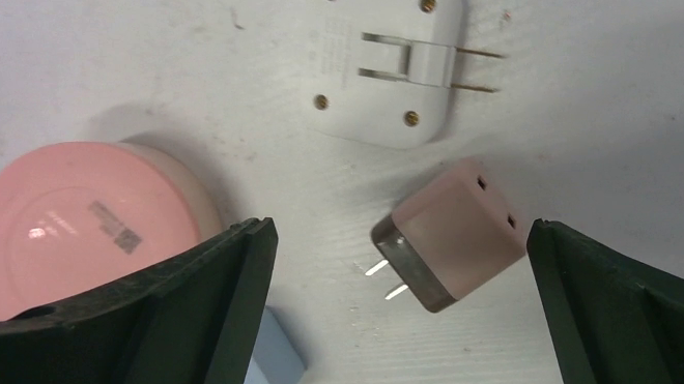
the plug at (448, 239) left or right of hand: right
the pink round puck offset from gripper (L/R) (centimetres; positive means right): -13.6
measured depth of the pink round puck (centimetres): 19.7
